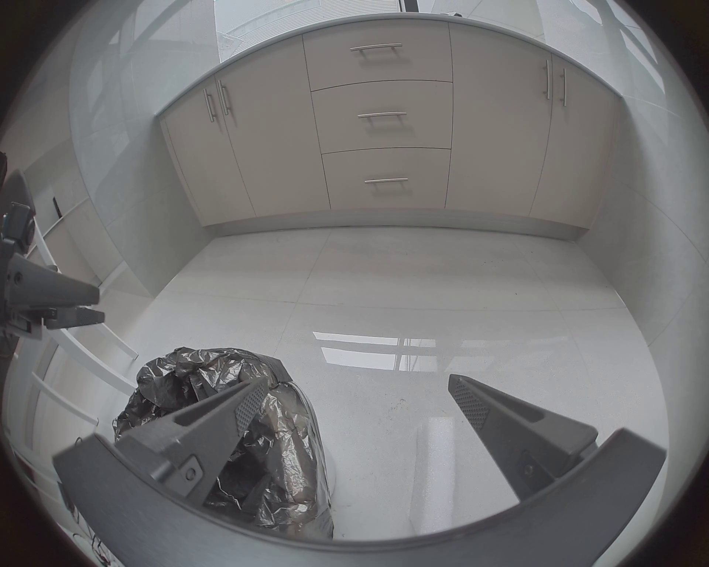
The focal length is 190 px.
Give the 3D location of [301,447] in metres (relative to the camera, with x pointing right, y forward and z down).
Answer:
(-0.037, 0.105, 0.114)

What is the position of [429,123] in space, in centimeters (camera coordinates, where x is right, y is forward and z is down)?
(23.9, 47.0, -50.9)

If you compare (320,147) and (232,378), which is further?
(320,147)

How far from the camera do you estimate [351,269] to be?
634mm

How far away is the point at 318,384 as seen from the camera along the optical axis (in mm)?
369

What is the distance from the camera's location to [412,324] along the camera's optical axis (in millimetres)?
453

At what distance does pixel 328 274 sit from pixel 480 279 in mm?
489

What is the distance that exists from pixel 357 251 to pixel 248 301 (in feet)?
1.379

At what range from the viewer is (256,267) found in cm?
70.8

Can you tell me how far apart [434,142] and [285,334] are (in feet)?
2.433

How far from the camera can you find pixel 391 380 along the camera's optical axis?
14.20 inches

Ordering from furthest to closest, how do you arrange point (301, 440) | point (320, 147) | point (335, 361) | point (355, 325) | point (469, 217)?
1. point (469, 217)
2. point (320, 147)
3. point (355, 325)
4. point (335, 361)
5. point (301, 440)

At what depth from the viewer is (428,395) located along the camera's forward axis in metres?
0.327

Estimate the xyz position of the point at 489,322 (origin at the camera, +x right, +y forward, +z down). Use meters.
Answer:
(0.346, 0.423, 0.098)

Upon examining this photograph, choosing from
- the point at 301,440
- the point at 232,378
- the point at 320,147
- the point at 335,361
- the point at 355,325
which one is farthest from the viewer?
the point at 320,147

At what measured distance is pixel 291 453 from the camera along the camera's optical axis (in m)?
0.099

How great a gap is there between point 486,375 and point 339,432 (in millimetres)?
319

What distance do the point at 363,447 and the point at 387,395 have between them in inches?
4.19

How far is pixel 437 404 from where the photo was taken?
1.021 feet

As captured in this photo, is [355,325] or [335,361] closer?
[335,361]

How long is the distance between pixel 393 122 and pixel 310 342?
69.7cm

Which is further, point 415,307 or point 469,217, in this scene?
point 469,217

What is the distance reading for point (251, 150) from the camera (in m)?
0.603
